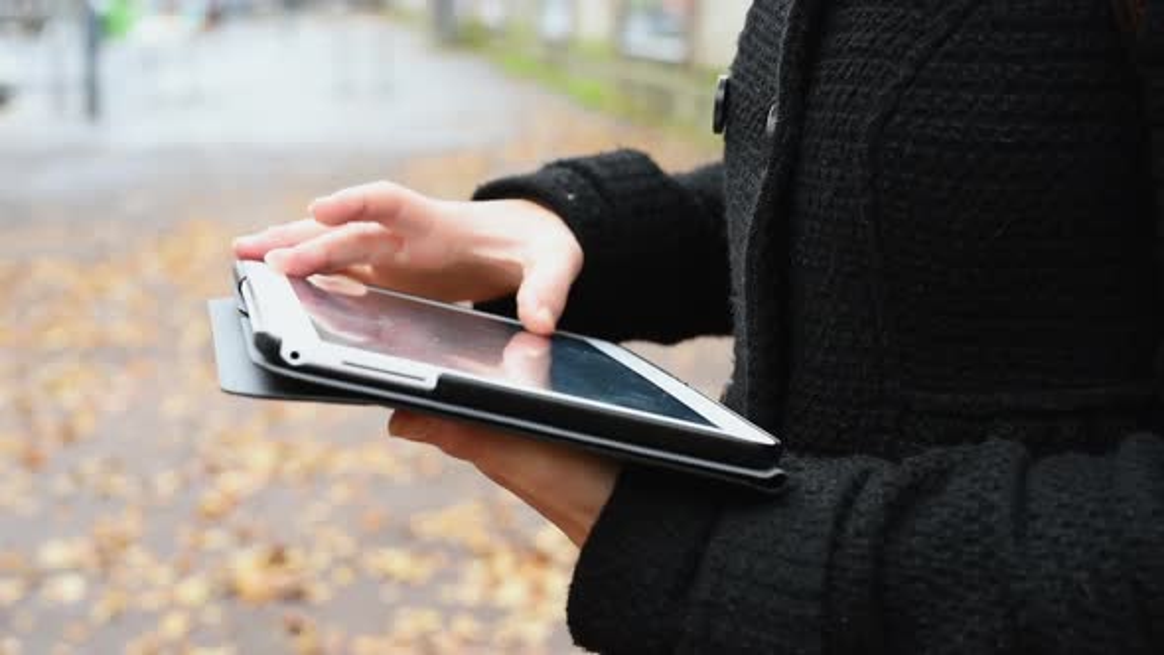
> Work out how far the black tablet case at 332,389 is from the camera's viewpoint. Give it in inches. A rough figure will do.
36 inches.
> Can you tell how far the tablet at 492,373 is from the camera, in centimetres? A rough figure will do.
97 centimetres.
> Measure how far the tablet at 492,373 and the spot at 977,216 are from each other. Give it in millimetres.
209 millimetres.
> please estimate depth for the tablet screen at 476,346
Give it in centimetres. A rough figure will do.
104 centimetres.
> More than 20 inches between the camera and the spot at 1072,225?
Yes.
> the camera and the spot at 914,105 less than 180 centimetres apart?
Yes.
